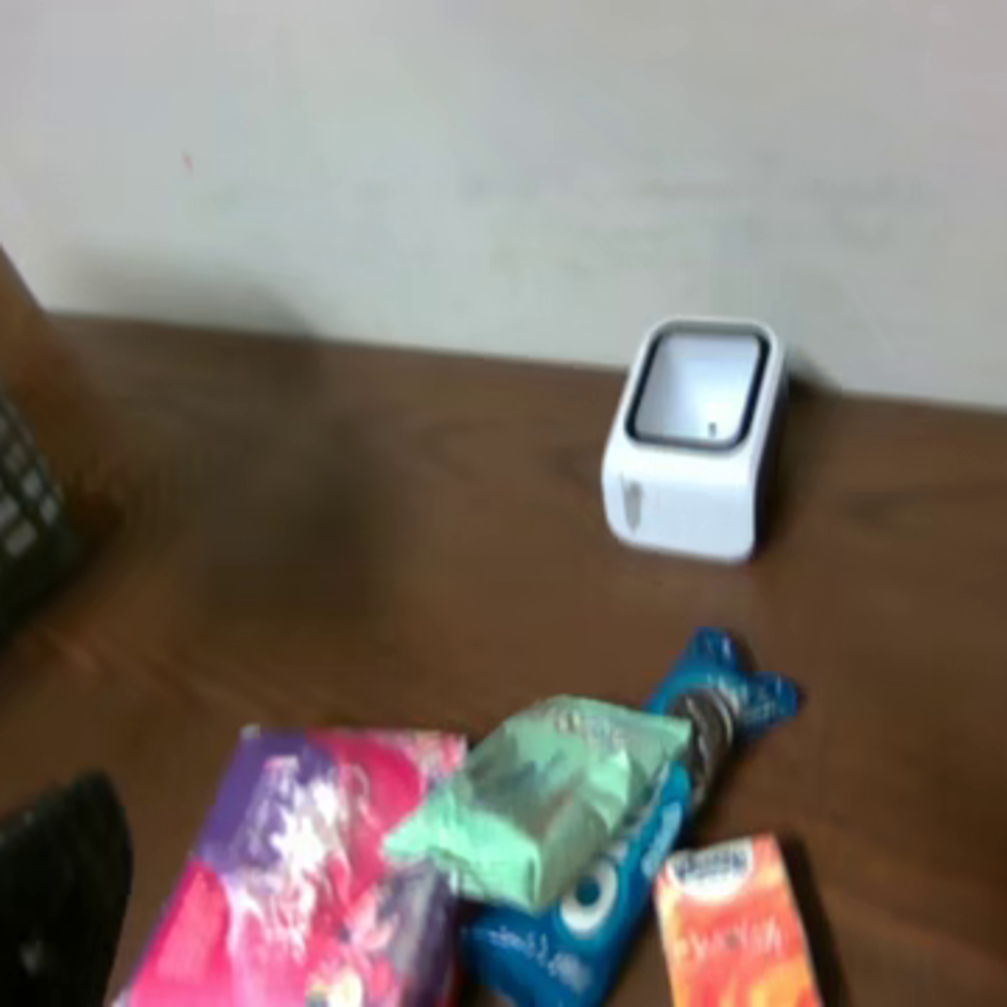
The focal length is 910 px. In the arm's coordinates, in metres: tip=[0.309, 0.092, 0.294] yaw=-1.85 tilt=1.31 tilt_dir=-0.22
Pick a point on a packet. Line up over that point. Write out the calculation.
Packet: pixel (731, 924)
Going straight down, the gripper lands: below the image
Gap right in the image ≈ 0.009 m
Gap up in the image ≈ 0.109 m
Image right, in the arm's axes = (cos(yaw), sin(yaw)) = (cos(-1.85), sin(-1.85)) = (-0.276, -0.961)
Image up, in the arm's axes = (-sin(yaw), cos(yaw)) = (0.961, -0.276)
Move = gap right × image right + gap up × image up = 0.009 × (-0.276, -0.961) + 0.109 × (0.961, -0.276) = (0.102, -0.039) m
Goal = tip + move = (0.309, 0.092) + (0.102, -0.039) = (0.411, 0.053) m
Length of the move = √(0.102² + (-0.039)²) = 0.109 m
Lined up before the move (within 0.02 m)? 0.109 ≥ 0.02, so no
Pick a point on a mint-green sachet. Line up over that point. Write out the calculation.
Mint-green sachet: pixel (513, 823)
Going straight down, the gripper lands: below the image
Gap right in the image ≈ -0.066 m
Gap up in the image ≈ 0.134 m
Image right, in the arm's axes = (cos(yaw), sin(yaw)) = (cos(-1.85), sin(-1.85)) = (-0.276, -0.961)
Image up, in the arm's axes = (-sin(yaw), cos(yaw)) = (0.961, -0.276)
Move = gap right × image right + gap up × image up = -0.066 × (-0.276, -0.961) + 0.134 × (0.961, -0.276) = (0.147, 0.026) m
Goal = tip + move = (0.309, 0.092) + (0.147, 0.026) = (0.456, 0.118) m
Length of the move = √(0.147² + 0.026²) = 0.149 m
Lined up before the move (within 0.02 m)? 0.149 ≥ 0.02, so no
